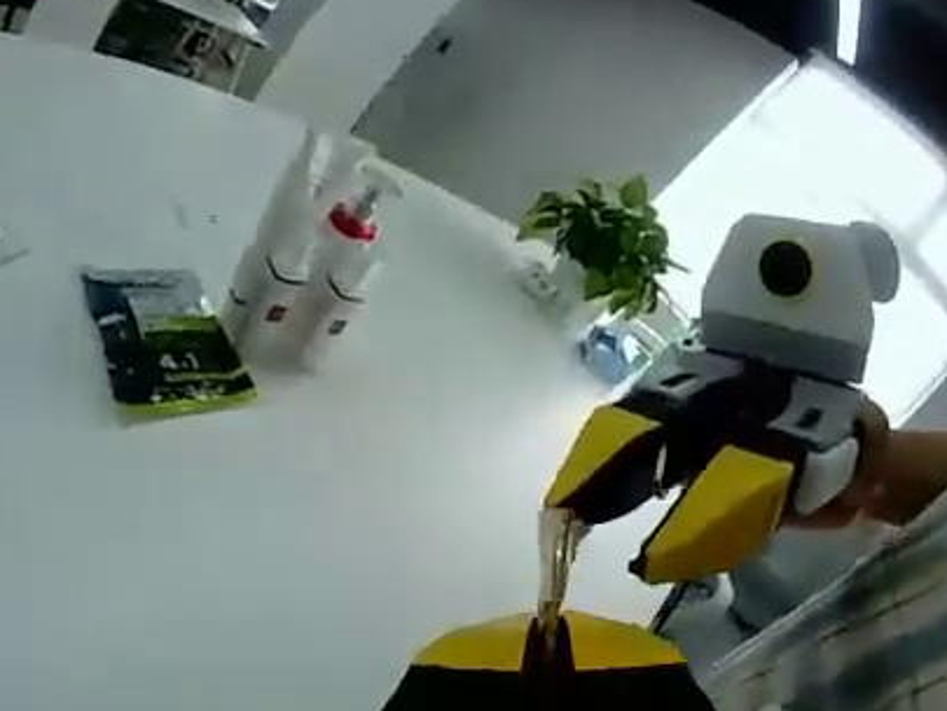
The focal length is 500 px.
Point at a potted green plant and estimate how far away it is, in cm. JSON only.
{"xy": [604, 230], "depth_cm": 106.2}
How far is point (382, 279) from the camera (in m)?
0.622
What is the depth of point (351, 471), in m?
0.344
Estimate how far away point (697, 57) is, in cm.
226.1
